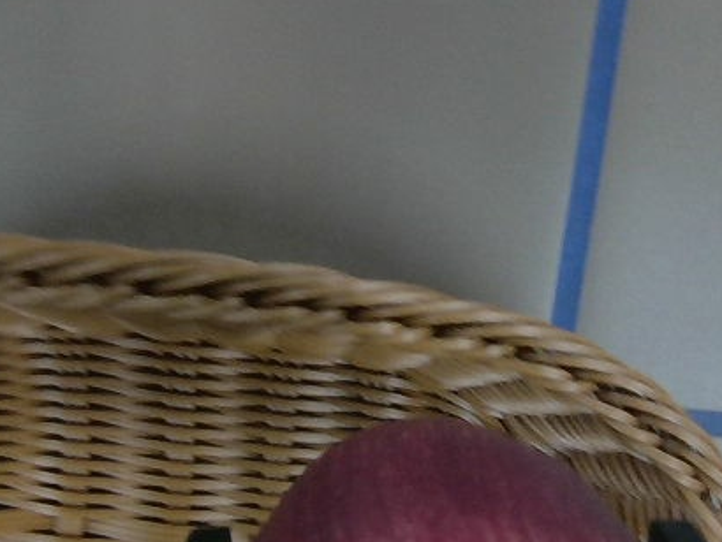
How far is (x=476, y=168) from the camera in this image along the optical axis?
26.8cm

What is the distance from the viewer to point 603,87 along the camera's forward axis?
10.64 inches

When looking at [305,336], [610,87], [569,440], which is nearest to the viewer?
[305,336]

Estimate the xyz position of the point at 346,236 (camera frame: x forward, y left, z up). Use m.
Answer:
(0.270, 0.005, 0.011)

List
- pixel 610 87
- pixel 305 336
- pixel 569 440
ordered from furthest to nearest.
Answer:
pixel 610 87, pixel 569 440, pixel 305 336

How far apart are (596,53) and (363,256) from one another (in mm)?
102

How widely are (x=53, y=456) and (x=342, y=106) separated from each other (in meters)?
0.14

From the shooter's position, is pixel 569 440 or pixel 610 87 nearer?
pixel 569 440

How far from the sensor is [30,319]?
22.8 cm

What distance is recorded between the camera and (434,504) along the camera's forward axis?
0.450 ft

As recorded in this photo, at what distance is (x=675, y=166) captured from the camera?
275 mm

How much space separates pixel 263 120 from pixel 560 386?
0.402ft

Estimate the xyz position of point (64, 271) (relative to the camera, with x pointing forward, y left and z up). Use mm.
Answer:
(210, 76, 0)

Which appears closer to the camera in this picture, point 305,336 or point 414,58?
point 305,336

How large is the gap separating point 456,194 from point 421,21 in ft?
0.18

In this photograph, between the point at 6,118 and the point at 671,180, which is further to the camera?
the point at 671,180

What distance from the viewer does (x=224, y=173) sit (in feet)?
0.86

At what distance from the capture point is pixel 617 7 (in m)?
0.27

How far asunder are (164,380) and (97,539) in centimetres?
5.6

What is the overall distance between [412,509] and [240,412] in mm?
133

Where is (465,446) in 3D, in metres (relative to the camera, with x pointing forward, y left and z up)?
(0.151, -0.019, -0.032)

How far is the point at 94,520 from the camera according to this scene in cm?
26.2

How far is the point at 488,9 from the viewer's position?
26.0 centimetres
